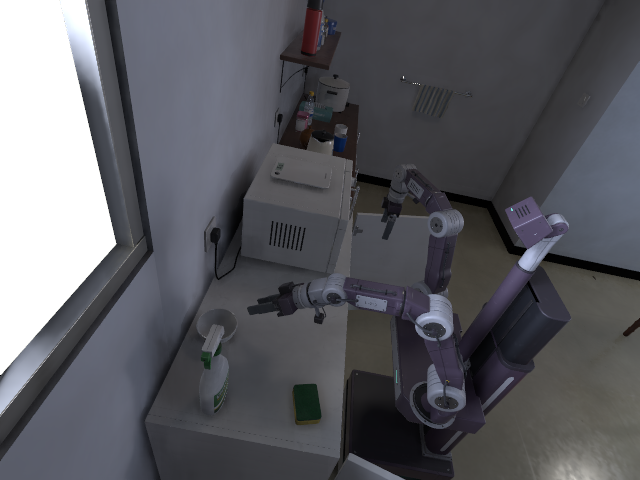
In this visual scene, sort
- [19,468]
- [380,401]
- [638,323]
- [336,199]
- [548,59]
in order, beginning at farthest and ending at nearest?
1. [548,59]
2. [638,323]
3. [380,401]
4. [336,199]
5. [19,468]

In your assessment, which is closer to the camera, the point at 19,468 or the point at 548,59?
the point at 19,468

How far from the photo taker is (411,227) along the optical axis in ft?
6.018

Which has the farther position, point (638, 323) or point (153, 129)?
point (638, 323)

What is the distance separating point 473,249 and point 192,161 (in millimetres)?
2767

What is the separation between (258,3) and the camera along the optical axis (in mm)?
1151

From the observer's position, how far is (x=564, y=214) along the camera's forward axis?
2854 millimetres

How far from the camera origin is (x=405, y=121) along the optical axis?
325.1 cm

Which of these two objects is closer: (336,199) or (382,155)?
(336,199)

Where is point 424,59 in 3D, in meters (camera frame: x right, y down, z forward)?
(0.853, -1.473, 2.929)

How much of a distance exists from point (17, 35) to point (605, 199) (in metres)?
3.437

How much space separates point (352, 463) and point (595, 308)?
2.774 m

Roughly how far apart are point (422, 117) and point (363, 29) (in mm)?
889

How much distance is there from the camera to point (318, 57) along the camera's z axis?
177.9 centimetres

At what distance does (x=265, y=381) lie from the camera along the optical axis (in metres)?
0.994

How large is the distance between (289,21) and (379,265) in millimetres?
1324

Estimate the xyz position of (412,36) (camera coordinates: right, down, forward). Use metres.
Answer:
(0.731, -1.609, 2.839)

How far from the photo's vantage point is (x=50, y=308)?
0.543 meters

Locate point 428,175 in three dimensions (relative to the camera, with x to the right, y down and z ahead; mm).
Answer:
(1073, -638, 3551)

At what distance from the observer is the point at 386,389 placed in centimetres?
165.6

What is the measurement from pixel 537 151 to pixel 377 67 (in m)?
1.523

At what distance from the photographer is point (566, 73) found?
9.363 feet

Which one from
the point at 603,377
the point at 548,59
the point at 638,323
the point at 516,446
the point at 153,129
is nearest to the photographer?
the point at 153,129
